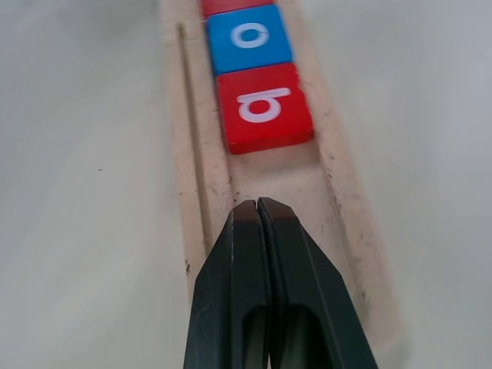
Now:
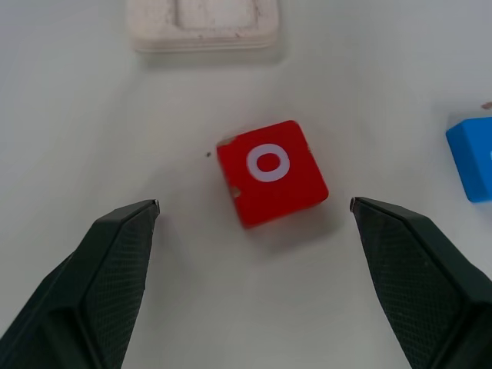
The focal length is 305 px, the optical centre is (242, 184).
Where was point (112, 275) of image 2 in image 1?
on the gripper
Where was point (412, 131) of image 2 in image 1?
out of view
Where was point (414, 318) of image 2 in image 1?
on the gripper
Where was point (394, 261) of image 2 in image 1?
on the gripper
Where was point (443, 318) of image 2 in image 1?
on the gripper
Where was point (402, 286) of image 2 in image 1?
on the gripper
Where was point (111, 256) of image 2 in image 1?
on the gripper
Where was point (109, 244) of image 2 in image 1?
on the gripper
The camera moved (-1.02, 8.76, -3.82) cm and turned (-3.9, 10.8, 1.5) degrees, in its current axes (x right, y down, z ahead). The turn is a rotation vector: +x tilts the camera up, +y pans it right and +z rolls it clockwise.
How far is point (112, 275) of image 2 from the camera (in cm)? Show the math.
Match in image 1: it moves with the camera, so can't triangulate
Depth by eye ≈ 6.6 cm
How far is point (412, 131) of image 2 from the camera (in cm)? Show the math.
Match in image 1: out of view, so can't triangulate
Depth by eye ≈ 12.7 cm
